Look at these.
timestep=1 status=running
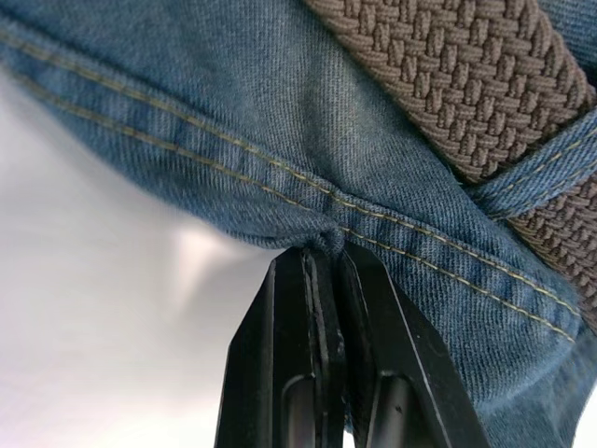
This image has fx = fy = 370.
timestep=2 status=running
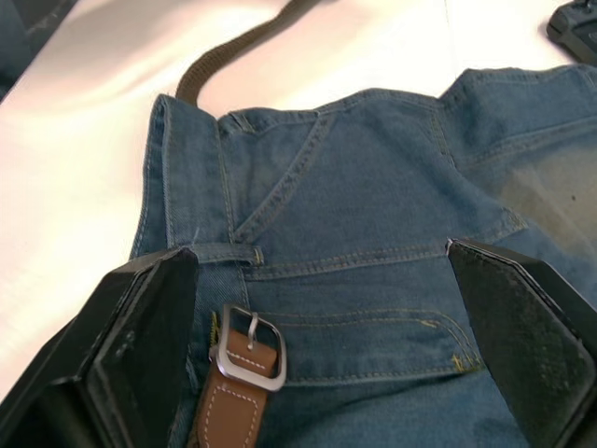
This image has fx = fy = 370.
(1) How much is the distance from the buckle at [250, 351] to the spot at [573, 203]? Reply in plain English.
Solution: Close to 254 mm.
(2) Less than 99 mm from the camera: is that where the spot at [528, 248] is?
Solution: Nope.
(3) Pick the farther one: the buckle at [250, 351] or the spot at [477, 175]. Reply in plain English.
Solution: My answer is the spot at [477, 175].
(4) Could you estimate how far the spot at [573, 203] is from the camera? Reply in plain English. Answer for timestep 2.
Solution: The camera is 263 mm from the spot at [573, 203].
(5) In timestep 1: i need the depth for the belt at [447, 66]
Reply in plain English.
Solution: 81 mm or so.
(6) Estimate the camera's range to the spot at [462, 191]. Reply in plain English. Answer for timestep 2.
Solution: It's about 253 mm away.
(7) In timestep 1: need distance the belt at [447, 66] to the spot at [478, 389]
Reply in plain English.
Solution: That's roughly 79 mm.
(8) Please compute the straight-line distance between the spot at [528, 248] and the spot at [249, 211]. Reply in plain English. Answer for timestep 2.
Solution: Estimated: 182 mm.
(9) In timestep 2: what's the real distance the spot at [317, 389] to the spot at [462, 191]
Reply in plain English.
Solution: That's roughly 166 mm.
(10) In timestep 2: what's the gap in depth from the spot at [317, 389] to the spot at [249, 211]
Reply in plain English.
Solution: 52 mm more distance.
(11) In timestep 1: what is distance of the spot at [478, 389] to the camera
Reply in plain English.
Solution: 92 mm, roughly.
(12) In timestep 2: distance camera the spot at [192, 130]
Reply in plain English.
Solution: Depth: 238 mm.
